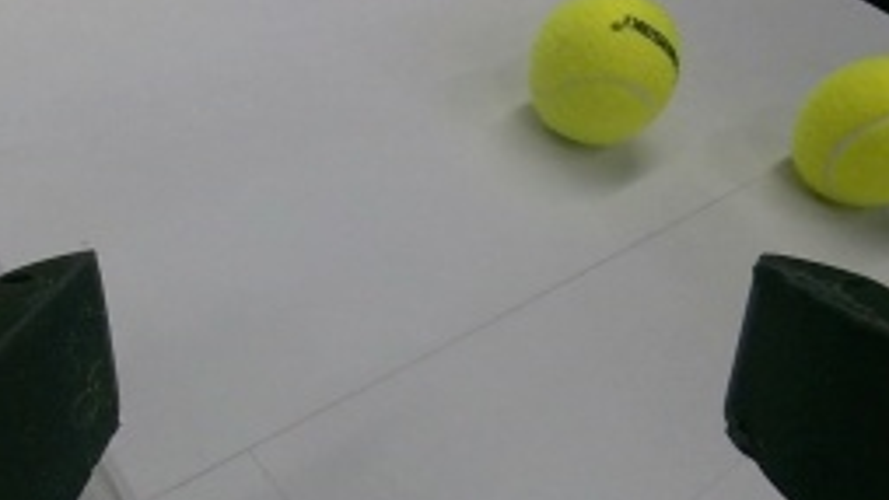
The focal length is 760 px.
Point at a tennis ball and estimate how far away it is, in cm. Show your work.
Position in the image: (883, 120)
Endpoints: (878, 57), (878, 204)
Size in the image = 204 - 57 = 147 px
Real size ~ 6.4 cm
Depth = focal length * real size / size in the image = 760 * 6.4 / 147 = 33.1 cm
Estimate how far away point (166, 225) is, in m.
0.279
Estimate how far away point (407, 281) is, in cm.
28.1
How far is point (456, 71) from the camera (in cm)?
38.2
